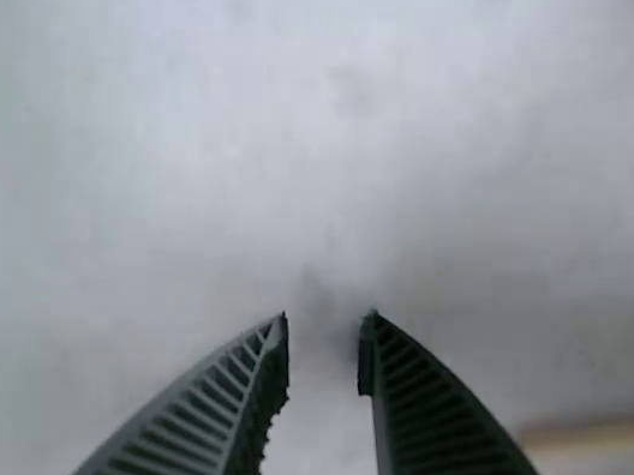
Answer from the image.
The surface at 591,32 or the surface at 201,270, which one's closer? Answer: The surface at 591,32
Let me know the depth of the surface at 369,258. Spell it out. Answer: One hundred thirty-nine millimetres
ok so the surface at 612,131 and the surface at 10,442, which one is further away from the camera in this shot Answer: The surface at 10,442
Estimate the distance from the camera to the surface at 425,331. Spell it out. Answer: One hundred forty-one millimetres
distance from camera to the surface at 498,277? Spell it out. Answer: One hundred thirty-six millimetres
